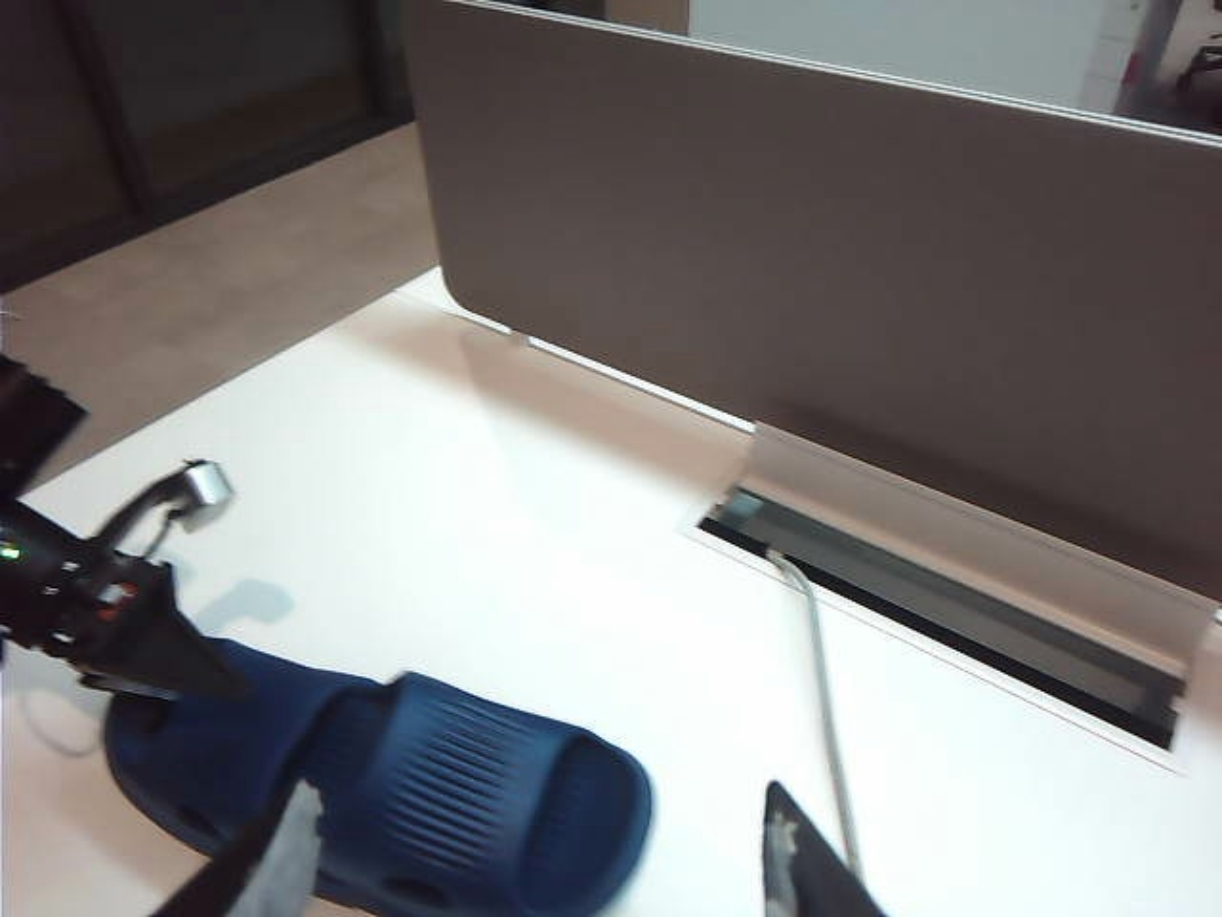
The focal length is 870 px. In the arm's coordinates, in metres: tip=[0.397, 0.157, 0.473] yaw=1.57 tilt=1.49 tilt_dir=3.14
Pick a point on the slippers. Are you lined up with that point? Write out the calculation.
Slippers: at (480, 791)
Spot straight below the gripper: below the image
Gap right in the image ~ -0.065 m
Gap up in the image ~ 0.206 m
Image right, in the arm's axes = (cos(yaw), sin(yaw)) = (cos(1.57), sin(1.57)) = (0.001, 1.000)
Image up, in the arm's axes = (-sin(yaw), cos(yaw)) = (-1.000, 0.001)
Move = gap right * image right + gap up * image up = -0.065 * (0.001, 1.000) + 0.206 * (-1.000, 0.001) = (-0.206, -0.065) m
Target = tip + move = (0.397, 0.157) + (-0.206, -0.065) = (0.191, 0.092) m
Length of the move = sqrt((-0.206)**2 + (-0.065)**2) = 0.216 m
Lined up (within 0.02 m)? 0.216 >= 0.02, so no
